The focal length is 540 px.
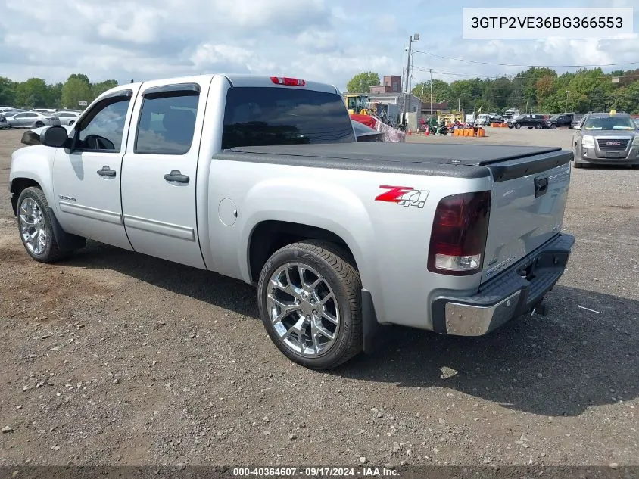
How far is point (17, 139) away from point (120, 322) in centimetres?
2763

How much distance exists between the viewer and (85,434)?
9.62ft

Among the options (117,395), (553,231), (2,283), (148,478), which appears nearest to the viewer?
(148,478)

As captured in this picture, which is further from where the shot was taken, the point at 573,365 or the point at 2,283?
the point at 2,283

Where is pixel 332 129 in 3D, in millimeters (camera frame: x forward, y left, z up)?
(5125, -126, 1043)

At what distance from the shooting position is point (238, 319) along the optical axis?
4.39 m

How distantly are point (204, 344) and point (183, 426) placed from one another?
1004mm

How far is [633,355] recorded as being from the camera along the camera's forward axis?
3795 millimetres

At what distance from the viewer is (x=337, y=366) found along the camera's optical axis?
354 centimetres

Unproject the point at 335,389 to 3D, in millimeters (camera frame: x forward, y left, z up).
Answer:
(3389, -102, -942)

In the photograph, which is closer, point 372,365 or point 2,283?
point 372,365

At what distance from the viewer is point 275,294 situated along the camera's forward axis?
371 cm

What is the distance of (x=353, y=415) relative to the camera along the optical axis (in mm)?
3105

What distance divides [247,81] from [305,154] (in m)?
1.12

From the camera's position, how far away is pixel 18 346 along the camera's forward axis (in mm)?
3941

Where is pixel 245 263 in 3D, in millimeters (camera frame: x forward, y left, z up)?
(3848, 527, -173)

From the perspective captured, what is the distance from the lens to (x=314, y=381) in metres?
3.47

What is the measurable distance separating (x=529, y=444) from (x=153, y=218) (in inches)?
123

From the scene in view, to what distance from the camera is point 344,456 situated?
108 inches

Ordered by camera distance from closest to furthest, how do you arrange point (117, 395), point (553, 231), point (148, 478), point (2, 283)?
1. point (148, 478)
2. point (117, 395)
3. point (553, 231)
4. point (2, 283)

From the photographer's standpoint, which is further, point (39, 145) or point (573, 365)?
point (39, 145)

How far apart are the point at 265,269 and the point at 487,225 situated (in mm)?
1523

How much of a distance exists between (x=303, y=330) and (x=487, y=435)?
1315 millimetres
